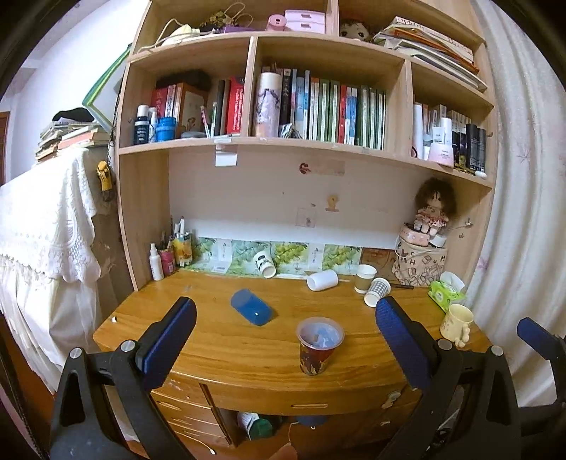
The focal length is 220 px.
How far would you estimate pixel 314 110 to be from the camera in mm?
544

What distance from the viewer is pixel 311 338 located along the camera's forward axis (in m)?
0.42

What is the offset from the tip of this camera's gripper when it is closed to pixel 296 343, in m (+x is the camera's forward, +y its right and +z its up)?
(0.351, 0.032, -0.224)

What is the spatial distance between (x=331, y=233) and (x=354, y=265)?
0.18 m

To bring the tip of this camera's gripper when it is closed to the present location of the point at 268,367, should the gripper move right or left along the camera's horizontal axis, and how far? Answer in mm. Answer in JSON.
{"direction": "left", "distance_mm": 32}

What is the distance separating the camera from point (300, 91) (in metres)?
0.52

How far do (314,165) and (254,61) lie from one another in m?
0.43

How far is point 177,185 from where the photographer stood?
2.563ft

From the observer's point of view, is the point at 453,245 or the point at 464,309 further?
the point at 453,245

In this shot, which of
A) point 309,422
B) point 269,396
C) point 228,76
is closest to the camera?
point 269,396

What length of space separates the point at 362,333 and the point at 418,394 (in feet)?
0.87

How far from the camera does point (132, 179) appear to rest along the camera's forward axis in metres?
0.54

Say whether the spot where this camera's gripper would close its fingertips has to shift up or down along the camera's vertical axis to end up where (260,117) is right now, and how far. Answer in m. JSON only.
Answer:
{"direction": "up", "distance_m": 0.311}

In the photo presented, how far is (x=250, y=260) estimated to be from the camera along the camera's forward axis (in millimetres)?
870

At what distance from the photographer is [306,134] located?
56.5cm

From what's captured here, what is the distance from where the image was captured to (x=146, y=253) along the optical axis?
65.0cm

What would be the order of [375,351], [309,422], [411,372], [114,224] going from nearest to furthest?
1. [411,372]
2. [375,351]
3. [114,224]
4. [309,422]

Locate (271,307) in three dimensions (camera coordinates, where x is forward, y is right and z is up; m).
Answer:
(0.616, -0.034, -0.208)

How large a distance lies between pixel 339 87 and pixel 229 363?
2.546 ft

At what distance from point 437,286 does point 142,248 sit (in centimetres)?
104.0

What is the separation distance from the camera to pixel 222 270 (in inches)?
31.45

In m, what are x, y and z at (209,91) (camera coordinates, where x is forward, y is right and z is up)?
(0.637, -0.270, 0.531)

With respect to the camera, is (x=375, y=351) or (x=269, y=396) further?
(x=375, y=351)

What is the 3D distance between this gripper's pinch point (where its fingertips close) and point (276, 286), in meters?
0.61

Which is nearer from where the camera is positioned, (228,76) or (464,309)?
(464,309)

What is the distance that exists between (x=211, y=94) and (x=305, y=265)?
764mm

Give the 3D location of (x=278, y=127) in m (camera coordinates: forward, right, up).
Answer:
(0.483, -0.013, 0.265)
